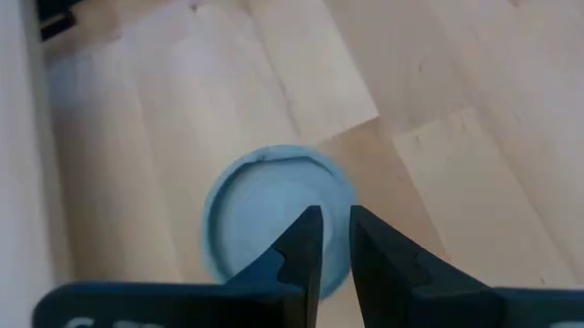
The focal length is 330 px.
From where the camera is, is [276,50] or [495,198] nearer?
[495,198]

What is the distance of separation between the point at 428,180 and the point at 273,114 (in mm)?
97

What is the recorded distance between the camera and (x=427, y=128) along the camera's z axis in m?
0.177

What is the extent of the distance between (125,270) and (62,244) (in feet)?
0.129

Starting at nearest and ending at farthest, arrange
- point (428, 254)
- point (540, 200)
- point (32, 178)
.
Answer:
point (428, 254)
point (540, 200)
point (32, 178)

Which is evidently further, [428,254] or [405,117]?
[405,117]

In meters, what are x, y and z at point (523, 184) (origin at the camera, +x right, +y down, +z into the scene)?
(0.116, 0.010, 0.159)

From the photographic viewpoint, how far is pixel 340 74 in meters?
0.196

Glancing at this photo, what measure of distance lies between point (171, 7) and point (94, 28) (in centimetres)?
6.6

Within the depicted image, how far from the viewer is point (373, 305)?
0.078 meters

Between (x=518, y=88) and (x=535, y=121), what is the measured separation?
0.066ft

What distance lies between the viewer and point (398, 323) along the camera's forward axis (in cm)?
6.4

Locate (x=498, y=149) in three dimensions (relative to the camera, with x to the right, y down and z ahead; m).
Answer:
(0.107, -0.008, 0.166)

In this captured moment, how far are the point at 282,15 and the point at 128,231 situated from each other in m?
0.170

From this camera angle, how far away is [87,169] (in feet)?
0.740

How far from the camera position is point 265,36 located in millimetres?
215

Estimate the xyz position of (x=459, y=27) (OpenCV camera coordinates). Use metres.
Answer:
(0.097, -0.079, 0.185)

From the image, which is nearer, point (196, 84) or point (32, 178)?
point (32, 178)

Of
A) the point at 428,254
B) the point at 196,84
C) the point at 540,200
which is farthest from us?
the point at 196,84

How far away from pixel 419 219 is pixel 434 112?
0.059 meters

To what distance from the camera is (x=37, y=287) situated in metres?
0.164

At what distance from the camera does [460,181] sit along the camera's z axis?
0.167m

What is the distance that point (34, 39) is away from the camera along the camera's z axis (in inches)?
8.48
